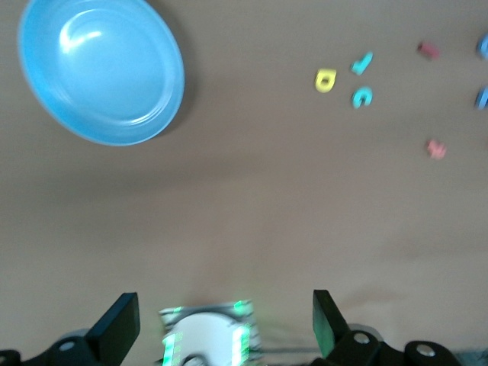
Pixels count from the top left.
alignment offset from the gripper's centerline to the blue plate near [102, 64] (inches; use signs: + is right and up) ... -7.0, 7.9
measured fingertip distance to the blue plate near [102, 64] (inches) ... 14.1
